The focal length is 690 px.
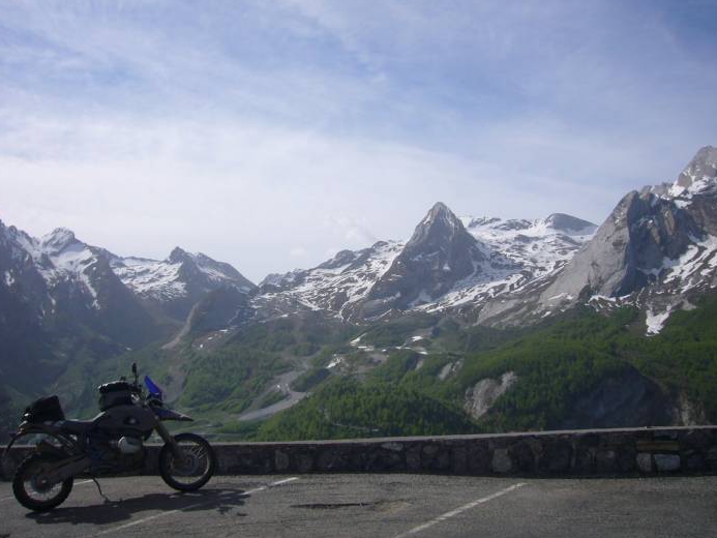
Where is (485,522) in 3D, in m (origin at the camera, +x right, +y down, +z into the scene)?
(1.72, 3.45, 9.40)

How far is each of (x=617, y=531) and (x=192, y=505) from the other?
246 inches

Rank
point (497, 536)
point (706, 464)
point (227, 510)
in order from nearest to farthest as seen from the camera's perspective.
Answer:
point (497, 536) → point (227, 510) → point (706, 464)

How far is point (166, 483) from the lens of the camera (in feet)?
40.8

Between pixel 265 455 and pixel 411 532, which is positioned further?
pixel 265 455

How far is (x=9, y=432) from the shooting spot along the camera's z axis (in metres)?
11.4

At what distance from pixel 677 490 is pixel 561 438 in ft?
7.44

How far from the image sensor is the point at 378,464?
1349 cm

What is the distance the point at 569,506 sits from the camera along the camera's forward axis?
33.9 feet

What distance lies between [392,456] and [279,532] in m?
4.59

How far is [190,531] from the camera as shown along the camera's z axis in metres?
9.30

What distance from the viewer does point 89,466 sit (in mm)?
11161

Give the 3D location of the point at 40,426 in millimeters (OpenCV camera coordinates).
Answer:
(-5158, 2564, 11066)

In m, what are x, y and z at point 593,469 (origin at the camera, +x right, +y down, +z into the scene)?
(4.30, 3.67, 12.76)

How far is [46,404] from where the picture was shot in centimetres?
1134

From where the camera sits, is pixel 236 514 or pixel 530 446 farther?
pixel 530 446

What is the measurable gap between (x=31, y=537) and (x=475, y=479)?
740 cm

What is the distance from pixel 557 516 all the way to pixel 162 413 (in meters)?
6.58

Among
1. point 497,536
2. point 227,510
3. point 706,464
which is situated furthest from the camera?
point 706,464

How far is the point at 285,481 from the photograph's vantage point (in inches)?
505

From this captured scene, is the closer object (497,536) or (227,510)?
(497,536)

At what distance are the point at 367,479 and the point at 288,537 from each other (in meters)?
4.01

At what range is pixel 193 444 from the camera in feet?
39.8
